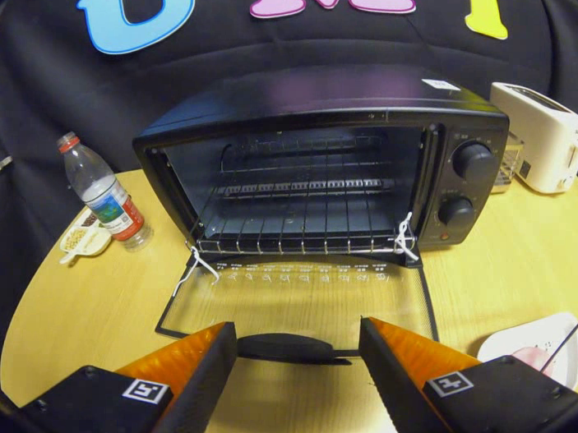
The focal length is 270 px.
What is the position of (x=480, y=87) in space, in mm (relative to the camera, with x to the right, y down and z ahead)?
(513, -392, 481)

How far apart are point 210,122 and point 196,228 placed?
0.488 ft

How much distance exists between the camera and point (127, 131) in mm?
593

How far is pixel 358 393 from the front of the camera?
18.9 centimetres

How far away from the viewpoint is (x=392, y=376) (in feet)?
0.274

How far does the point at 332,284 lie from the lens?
0.286 metres

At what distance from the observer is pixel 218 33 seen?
42.2 centimetres

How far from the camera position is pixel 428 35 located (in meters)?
0.400

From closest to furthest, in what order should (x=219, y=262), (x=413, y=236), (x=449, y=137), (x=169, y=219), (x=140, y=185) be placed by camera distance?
(x=449, y=137)
(x=413, y=236)
(x=219, y=262)
(x=169, y=219)
(x=140, y=185)

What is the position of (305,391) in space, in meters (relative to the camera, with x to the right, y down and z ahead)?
(0.014, 0.195, 0.200)

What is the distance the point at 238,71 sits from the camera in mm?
499

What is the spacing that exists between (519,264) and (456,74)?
0.547 m

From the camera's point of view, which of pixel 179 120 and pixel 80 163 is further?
pixel 80 163

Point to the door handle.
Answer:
(289, 348)

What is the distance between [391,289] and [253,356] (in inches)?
6.66

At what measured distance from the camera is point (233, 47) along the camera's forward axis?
0.452 metres

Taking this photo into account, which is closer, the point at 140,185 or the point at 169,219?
the point at 169,219

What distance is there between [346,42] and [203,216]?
1.668ft
